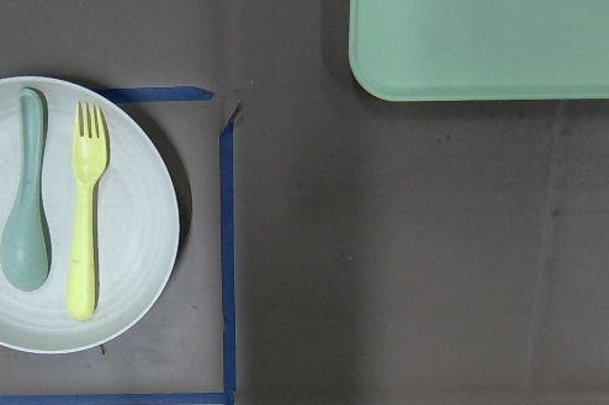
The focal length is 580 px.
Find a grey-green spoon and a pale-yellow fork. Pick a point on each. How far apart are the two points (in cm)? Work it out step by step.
Grey-green spoon: pixel (27, 216), depth ≈ 43.1 cm
Pale-yellow fork: pixel (85, 209), depth ≈ 42.8 cm
Gap in the image plane ≈ 4.4 cm
Depth gap = 43.1 − 42.8 = 0.3 cm
Straight-line distance = √(gap in the image plane² + depth gap²) = √(4.4² + 0.3²) = 4.4 cm
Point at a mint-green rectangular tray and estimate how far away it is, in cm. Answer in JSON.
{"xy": [477, 32], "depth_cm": 40.3}
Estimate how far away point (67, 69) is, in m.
0.417
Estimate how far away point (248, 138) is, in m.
0.425
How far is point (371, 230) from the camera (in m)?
0.440
